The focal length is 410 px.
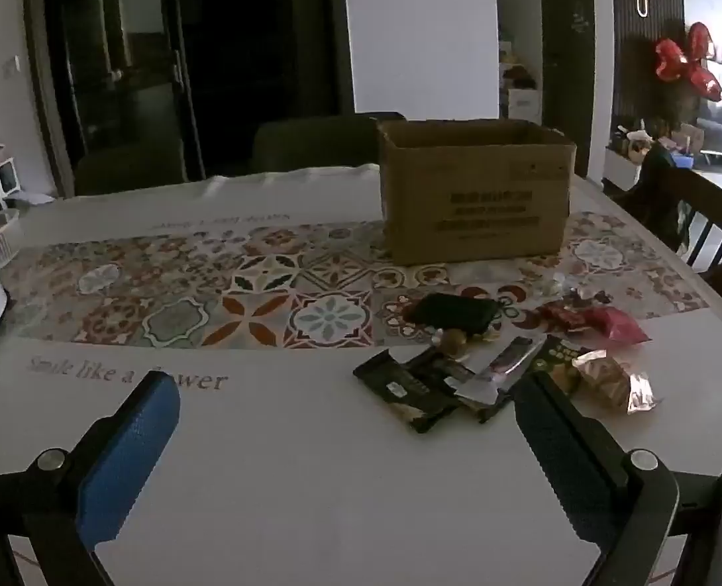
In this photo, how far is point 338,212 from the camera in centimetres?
65.2

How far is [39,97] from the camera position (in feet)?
4.375

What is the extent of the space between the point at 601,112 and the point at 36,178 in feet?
11.440

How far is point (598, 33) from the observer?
1.989 metres

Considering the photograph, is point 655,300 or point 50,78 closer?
point 655,300

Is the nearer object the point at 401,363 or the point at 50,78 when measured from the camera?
the point at 401,363

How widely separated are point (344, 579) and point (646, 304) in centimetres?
42.2

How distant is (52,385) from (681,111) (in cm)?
323.4

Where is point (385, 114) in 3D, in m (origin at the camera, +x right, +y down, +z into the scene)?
(0.060, -0.409, 0.877)

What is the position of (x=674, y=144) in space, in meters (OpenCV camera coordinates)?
(2.056, -0.906, 1.932)

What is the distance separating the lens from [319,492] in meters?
0.259

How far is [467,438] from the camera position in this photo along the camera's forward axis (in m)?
0.289

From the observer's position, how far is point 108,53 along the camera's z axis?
1374mm

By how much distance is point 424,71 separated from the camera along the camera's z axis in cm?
139.5

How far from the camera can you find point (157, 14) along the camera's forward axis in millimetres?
1296

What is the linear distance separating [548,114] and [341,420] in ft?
11.922

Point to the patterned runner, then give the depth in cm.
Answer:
(193, 293), 47.9 cm

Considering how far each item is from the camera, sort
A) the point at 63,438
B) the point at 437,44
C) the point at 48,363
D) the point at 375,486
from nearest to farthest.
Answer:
the point at 375,486 < the point at 63,438 < the point at 48,363 < the point at 437,44
